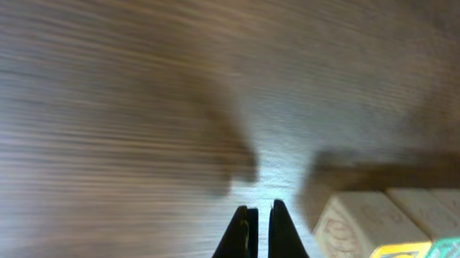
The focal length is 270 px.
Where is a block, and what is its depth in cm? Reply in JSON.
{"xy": [362, 224], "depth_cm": 10.4}
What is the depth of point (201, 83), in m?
0.080
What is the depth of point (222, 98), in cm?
8.4
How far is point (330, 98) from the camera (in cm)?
9.5
